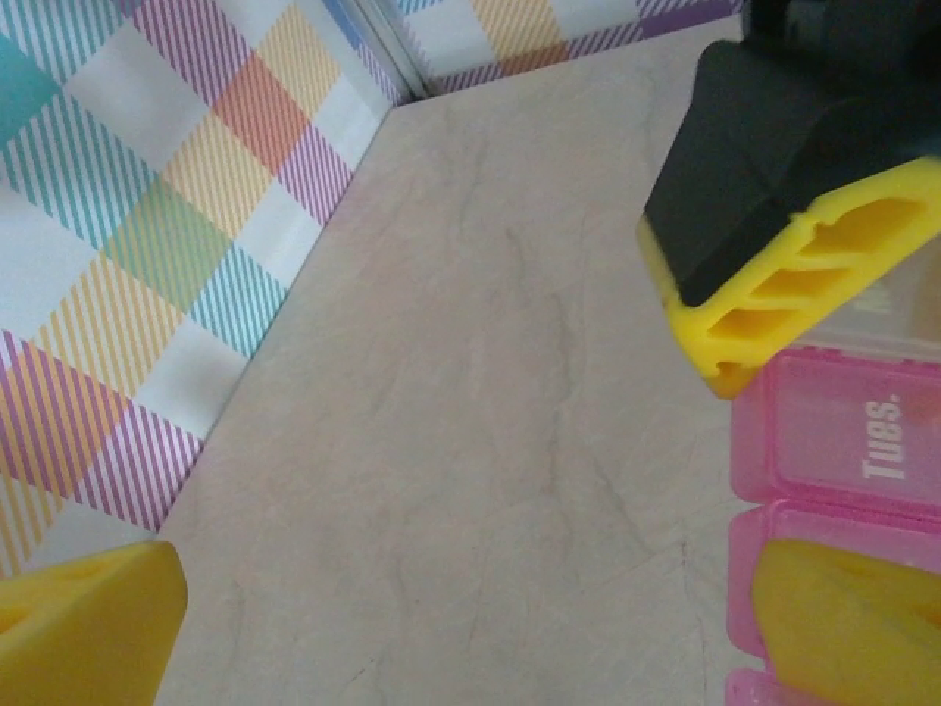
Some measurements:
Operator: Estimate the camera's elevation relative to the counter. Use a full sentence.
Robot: The camera is 31.1 cm above the counter.
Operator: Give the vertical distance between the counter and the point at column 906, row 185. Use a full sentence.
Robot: Measured up from the counter, the point at column 906, row 185 is at 24.5 cm.
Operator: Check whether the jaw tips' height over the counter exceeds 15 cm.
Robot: Yes
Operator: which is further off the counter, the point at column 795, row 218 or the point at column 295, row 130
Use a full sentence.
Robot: Of the point at column 795, row 218 and the point at column 295, row 130, the point at column 795, row 218 is higher.
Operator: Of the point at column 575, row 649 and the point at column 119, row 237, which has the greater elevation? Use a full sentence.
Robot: Of the point at column 575, row 649 and the point at column 119, row 237, the point at column 119, row 237 is higher.
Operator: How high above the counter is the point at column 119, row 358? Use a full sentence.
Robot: Relative to the counter, the height of the point at column 119, row 358 is 10.4 cm.
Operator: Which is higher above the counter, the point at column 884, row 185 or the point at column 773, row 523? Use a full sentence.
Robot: The one that's higher is the point at column 884, row 185.
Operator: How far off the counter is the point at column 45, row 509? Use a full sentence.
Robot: The point at column 45, row 509 is 8.7 cm above the counter.
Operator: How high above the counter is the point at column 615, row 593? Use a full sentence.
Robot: The point at column 615, row 593 is 0.0 cm above the counter.
